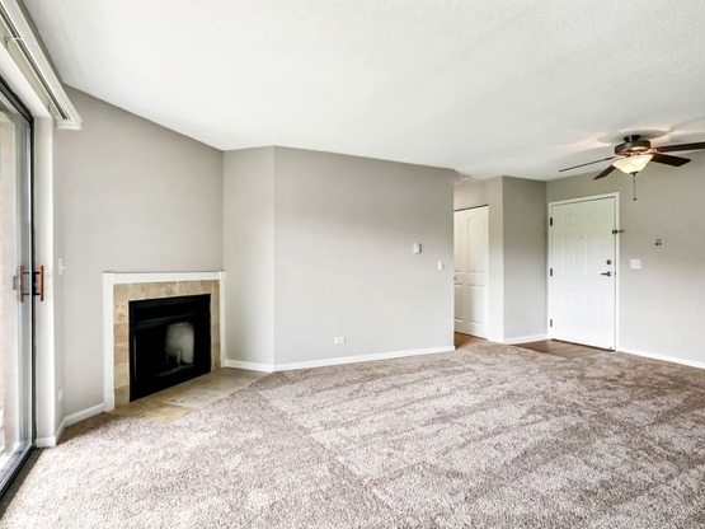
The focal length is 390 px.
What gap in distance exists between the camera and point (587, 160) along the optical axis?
4769 mm

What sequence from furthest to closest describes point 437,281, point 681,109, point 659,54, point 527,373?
point 437,281
point 527,373
point 681,109
point 659,54

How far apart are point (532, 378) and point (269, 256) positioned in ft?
9.67

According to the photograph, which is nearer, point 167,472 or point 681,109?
point 167,472

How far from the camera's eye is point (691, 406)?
3.19 m

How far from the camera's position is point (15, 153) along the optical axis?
2288 mm

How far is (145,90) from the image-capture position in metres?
2.84

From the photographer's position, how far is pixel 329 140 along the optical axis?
4.01 meters

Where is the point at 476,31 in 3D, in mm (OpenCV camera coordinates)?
(663, -1243, 2101)

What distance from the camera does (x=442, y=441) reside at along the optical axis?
8.29 feet

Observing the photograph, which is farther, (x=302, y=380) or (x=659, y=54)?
(x=302, y=380)

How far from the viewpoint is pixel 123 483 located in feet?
6.70

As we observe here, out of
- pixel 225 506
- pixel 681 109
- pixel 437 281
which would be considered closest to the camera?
pixel 225 506

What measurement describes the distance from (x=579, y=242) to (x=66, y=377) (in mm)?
6032

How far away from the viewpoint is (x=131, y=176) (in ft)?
10.6

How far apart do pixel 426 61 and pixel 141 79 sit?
6.23 feet

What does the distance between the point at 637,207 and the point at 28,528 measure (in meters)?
6.22

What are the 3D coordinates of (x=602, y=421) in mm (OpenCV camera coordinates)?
(1806, 1133, 2852)

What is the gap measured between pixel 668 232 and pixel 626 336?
1385 millimetres

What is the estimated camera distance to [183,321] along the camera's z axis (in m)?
3.85

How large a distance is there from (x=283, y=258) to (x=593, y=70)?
3.08 meters

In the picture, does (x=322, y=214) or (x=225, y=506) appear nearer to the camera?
(x=225, y=506)

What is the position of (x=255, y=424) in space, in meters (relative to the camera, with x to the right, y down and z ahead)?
(-0.69, 1.14, 2.80)
